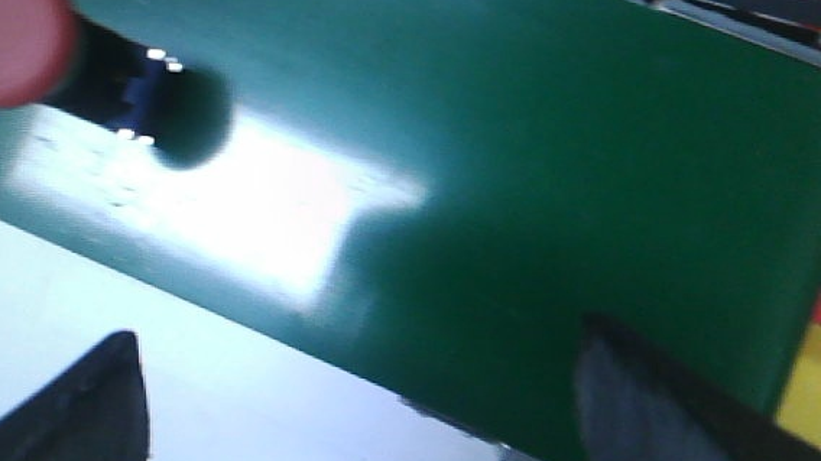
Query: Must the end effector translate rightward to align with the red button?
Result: No
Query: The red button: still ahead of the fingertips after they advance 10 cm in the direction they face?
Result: No
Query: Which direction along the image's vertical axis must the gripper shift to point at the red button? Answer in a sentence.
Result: It has to go up to point at the red button.
